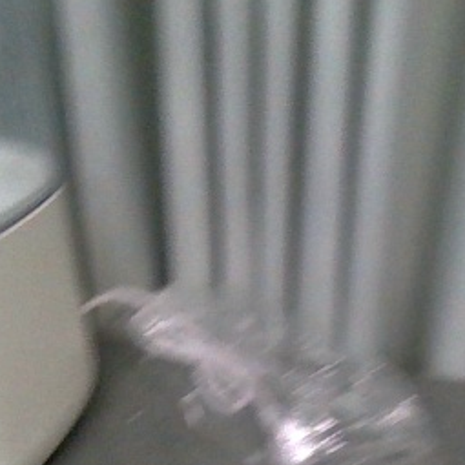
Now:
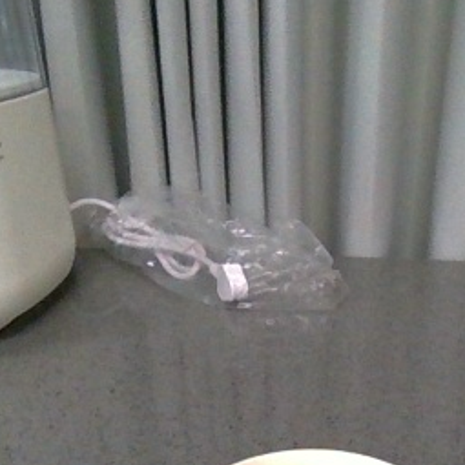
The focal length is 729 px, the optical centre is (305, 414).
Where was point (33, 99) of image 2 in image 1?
[38, 217]
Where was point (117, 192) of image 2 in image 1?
[155, 266]
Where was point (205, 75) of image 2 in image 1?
[273, 154]
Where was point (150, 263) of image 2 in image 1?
[188, 385]
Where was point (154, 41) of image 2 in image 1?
[209, 104]
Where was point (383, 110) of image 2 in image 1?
out of view
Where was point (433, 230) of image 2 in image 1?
out of view
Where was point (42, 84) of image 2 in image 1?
[55, 183]
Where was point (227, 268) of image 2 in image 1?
[285, 426]
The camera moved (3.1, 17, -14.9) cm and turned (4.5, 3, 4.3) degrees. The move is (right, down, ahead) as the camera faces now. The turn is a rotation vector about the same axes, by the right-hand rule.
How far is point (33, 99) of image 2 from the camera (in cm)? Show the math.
Same point in image 1: (38, 217)
Lens distortion: small
Corrected for the turn = (38, 217) rotated by (-4.5, -3, -4.3) degrees = (-13, 296)
Shift in y = 296 - 99 = 197 px
Pixels from centre = 296 - 414 = -118 px
Depth = (focal length * move down - pixels from centre * move ahead) / shift = (729 * 17 - (-118) * (-14.9)) / 197 = (12393 - 1758.2) / 197 = 10634.8 / 197 = 54.0 cm
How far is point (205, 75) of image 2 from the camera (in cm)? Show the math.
Same point in image 1: (273, 154)
Lens distortion: small
Corrected for the turn = (273, 154) rotated by (-4.5, -3, -4.3) degrees = (219, 220)
Shift in y = 220 - 75 = 145 px
Pixels from centre = 220 - 414 = -194 px
Depth = (focal length * move down - pixels from centre * move ahead) / shift = (729 * 17 - (-194) * (-14.9)) / 145 = (12393 - 2890.6) / 145 = 9502.4 / 145 = 65.5 cm
